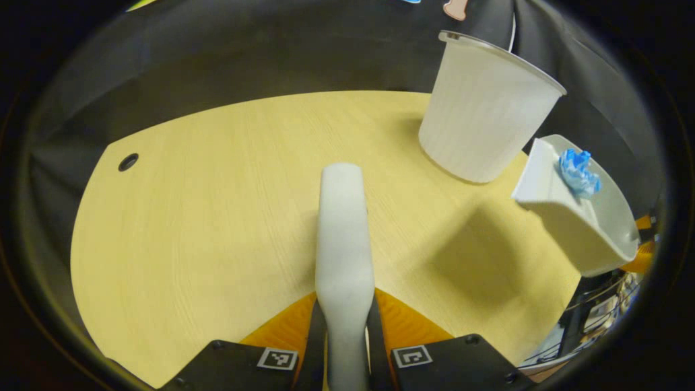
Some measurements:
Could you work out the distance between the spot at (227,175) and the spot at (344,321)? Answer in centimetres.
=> 21.0 centimetres
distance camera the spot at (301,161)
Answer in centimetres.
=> 24.9 centimetres
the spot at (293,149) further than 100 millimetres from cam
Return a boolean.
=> True
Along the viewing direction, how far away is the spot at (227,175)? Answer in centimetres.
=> 21.8 centimetres
